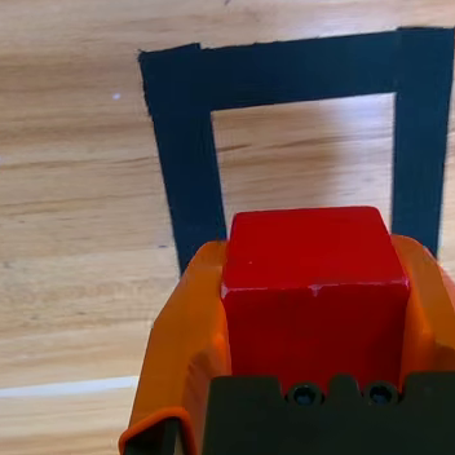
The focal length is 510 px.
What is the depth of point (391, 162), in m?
0.18
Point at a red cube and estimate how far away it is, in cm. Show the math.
Location: (314, 283)
Edge pixels: (223, 301), (409, 295)
Size in pixels = √((409 − 223)² + (301 − 295)²) = 186 px
Actual size ≈ 3.9 cm
Depth = focal length × actual size / size in pixels = 510 × 3.9 / 186 = 10.7 cm
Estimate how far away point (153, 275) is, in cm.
19.6
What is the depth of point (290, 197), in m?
0.19
